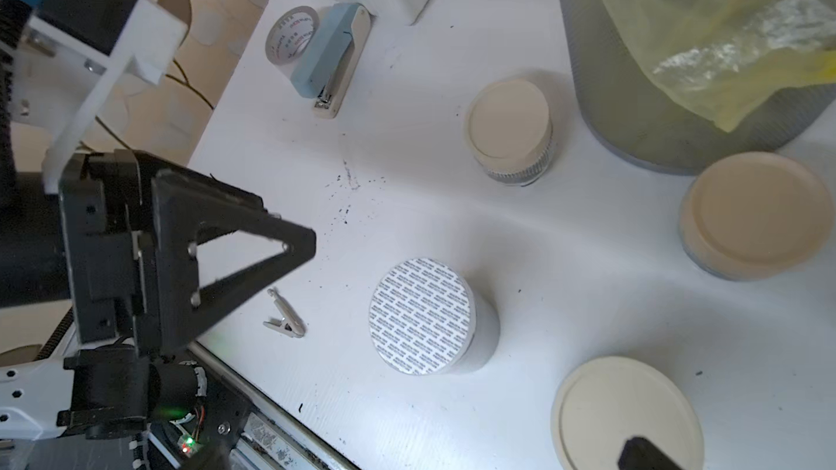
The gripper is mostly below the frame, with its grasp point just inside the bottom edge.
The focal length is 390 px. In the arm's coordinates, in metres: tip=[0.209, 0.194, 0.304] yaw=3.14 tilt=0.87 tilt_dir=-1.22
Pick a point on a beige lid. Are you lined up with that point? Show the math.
Beige lid: pixel (508, 132)
Spot straight below the gripper: (548, 409)
Gap right in the picture ≈ -0.006 m
Gap up in the picture ≈ 0.224 m
Picture right, in the arm's axes = (cos(yaw), sin(yaw)) = (cos(3.14), sin(3.14)) = (-1.000, 0.002)
Picture up, in the arm's axes = (-sin(yaw), cos(yaw)) = (-0.002, -1.000)
Move = gap right × picture right + gap up × picture up = -0.006 × (-1.000, 0.002) + 0.224 × (-0.002, -1.000) = (0.006, -0.224) m
New position = tip + move = (0.209, 0.194) + (0.006, -0.224) = (0.215, -0.030) m
Distance to move = √(0.006² + (-0.224)²) = 0.224 m
Lined up (within 0.02 m)? 0.224 ≥ 0.02, so no
